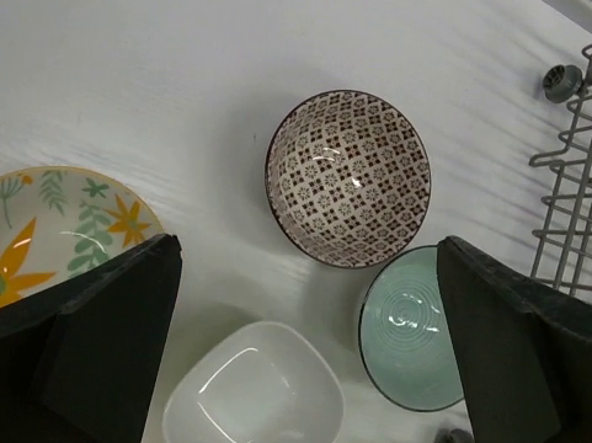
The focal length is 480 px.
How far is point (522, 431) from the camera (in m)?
0.087
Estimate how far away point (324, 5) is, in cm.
37.9
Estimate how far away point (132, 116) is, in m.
0.323
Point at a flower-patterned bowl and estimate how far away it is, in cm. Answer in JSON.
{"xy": [347, 174], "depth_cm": 36.5}
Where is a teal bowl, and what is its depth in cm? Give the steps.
Pixel: (408, 358)
Endpoints: (391, 263), (419, 411)
Size in the image = √((419 - 391)² + (411 - 263)²) = 151 px
True size ≈ 10.2 cm
Distance from the camera = focal length · true size / size in the image = 480 · 10.2 / 151 = 32.4 cm
